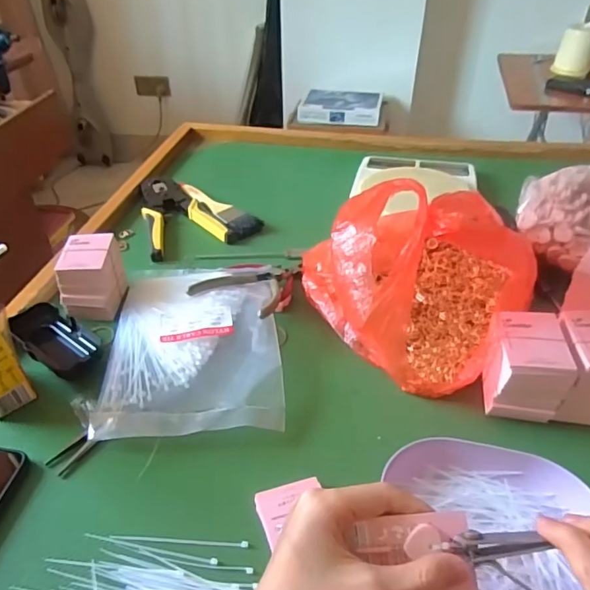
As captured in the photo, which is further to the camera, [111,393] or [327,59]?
[327,59]

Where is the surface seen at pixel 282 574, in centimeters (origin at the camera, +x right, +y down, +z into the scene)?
(-0.6, 13.5, 23.5)

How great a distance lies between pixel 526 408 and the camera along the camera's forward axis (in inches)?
16.36

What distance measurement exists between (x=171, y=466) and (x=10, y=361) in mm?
165

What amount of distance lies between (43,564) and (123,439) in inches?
4.21

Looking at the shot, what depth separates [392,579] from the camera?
232 millimetres

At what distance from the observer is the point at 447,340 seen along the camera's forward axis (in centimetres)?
50.0

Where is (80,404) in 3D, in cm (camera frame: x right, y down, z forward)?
(-19.1, 9.8, 43.3)

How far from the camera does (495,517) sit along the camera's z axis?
0.352 m

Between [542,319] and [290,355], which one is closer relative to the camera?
[542,319]

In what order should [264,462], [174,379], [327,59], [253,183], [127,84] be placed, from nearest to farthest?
[264,462] → [174,379] → [253,183] → [327,59] → [127,84]

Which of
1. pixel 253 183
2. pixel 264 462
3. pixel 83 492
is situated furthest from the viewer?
pixel 253 183

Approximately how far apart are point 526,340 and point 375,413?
0.437 feet

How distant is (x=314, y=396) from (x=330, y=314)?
0.092 metres

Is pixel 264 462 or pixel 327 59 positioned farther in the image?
pixel 327 59

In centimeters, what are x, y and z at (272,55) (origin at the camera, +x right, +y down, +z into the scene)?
(-8.8, -85.5, 191.3)

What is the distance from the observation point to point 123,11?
207.1cm

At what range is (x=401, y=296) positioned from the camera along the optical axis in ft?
1.293

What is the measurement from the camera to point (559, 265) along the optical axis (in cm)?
54.7

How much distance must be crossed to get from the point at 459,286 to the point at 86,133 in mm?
2122

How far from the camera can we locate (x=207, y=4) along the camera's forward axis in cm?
199.1

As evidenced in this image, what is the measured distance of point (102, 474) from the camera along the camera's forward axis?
382 mm

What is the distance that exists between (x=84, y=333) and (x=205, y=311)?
12.3cm
